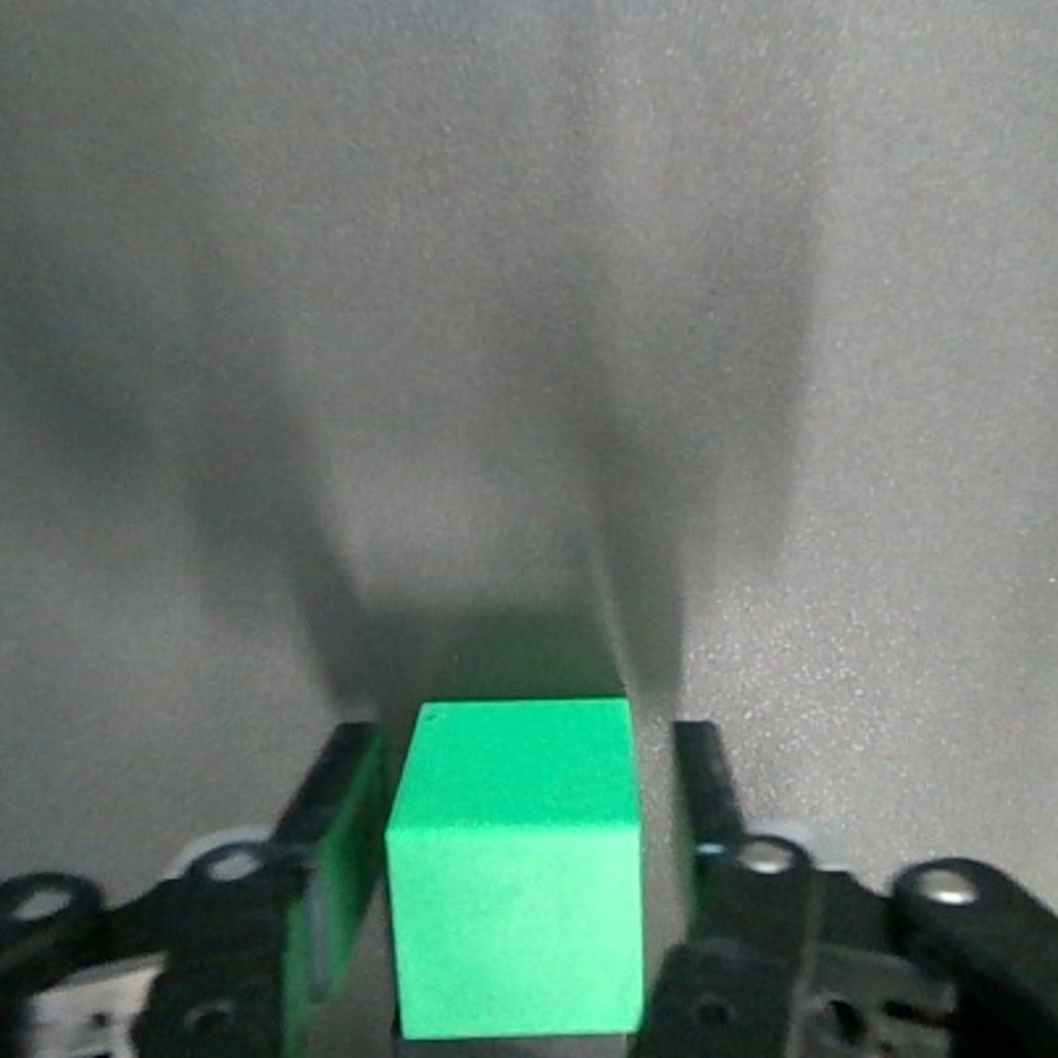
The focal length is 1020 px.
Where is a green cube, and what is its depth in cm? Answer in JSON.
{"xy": [517, 819], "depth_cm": 13.7}
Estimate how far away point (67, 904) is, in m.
0.108
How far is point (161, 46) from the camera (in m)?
0.142
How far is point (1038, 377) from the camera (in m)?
0.156
